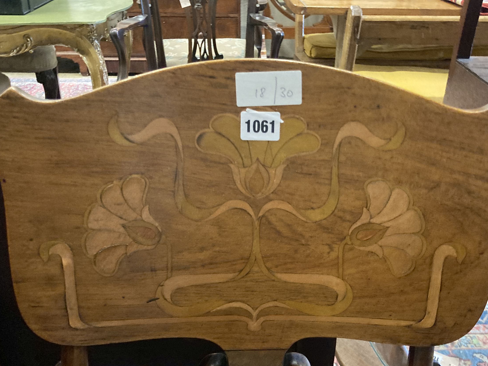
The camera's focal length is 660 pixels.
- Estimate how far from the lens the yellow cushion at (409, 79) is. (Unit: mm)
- about 2314 mm
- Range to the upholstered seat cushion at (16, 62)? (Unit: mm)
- about 2401 mm
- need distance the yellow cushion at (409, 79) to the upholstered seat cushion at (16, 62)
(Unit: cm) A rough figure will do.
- about 140 cm
